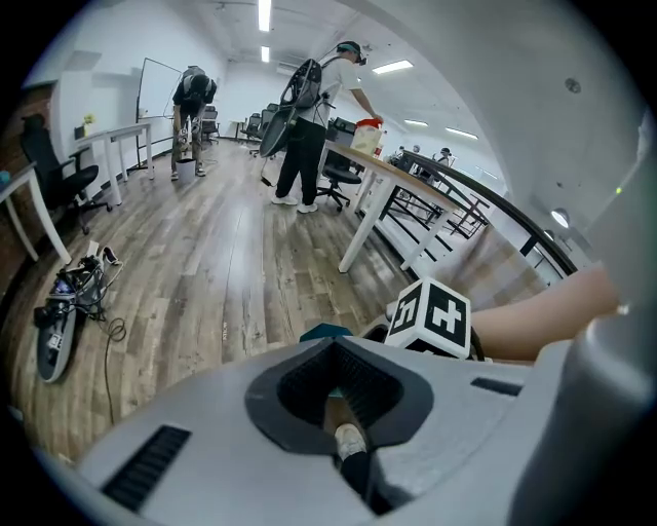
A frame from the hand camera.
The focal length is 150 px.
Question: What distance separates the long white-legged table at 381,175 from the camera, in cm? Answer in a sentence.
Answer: The depth of the long white-legged table at 381,175 is 72.6 cm.

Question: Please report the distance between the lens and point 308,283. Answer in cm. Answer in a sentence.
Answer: Point 308,283 is at a depth of 95.8 cm.

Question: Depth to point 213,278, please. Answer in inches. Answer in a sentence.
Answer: From the viewpoint of this photo, point 213,278 is 29.2 in away.

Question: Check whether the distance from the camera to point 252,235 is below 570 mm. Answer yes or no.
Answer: No.

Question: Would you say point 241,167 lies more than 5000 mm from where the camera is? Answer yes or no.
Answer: No.

